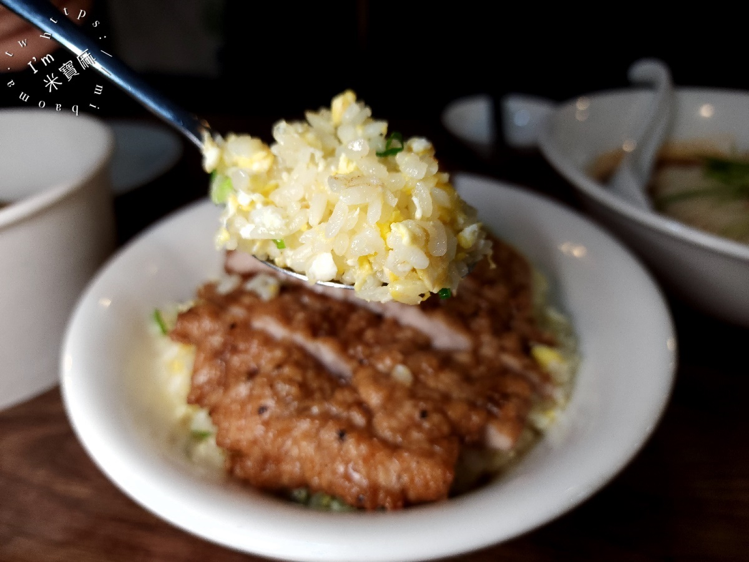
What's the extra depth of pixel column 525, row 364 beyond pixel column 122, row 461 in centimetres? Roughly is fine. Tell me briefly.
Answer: 5 cm.
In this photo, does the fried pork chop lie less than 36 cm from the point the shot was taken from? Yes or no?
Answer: Yes
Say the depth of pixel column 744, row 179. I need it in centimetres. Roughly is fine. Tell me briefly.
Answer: Estimated at 38 cm.
